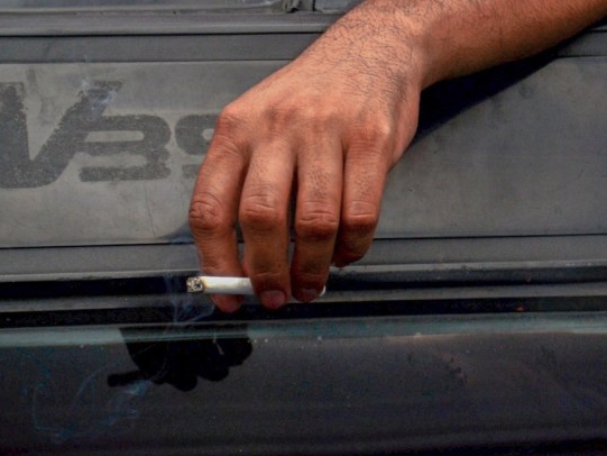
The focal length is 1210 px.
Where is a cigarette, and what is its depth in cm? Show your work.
Position in the image: (223, 285)
Edge pixels: (187, 284), (325, 290)
Size in pixels = √((325 - 187)² + (290 - 284)²) = 138 px
Real size ≈ 7.6 cm
Distance from the camera = focal length × real size / size in pixels = 1210 × 7.6 / 138 = 66.6 cm
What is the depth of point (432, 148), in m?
0.733
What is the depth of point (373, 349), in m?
0.703
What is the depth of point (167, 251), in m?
0.698
